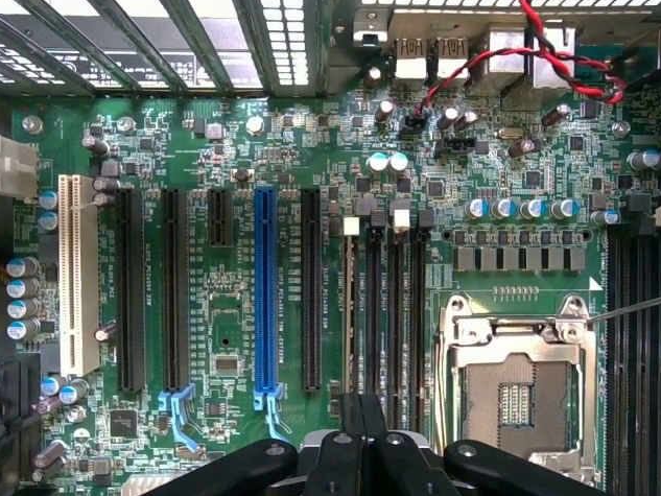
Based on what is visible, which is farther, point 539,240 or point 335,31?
point 539,240

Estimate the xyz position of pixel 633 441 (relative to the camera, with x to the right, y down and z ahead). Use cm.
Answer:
(14.4, 9.2, 19.3)

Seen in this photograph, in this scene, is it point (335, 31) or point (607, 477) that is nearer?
point (335, 31)

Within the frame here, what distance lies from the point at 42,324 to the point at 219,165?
0.109 m

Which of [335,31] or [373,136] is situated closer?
[335,31]

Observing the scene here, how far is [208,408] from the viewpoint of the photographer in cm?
19.0

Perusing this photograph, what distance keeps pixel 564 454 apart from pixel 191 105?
0.781 ft

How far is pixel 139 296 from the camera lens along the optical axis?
18.6 centimetres

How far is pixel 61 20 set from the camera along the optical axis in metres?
0.126

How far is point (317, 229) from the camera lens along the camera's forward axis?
0.612ft

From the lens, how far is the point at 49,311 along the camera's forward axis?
18.7 centimetres

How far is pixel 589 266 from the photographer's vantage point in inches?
7.64

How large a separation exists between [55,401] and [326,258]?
137mm

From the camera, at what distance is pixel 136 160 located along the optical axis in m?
0.188

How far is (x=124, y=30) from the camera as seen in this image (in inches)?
5.21

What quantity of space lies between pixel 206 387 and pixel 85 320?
0.200 feet

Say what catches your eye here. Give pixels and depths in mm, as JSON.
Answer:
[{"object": "matt green fibreglass-like motherboard", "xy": [309, 155], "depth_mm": 191}]

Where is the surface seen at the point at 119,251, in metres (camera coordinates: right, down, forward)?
(-0.095, 0.001, 0.184)
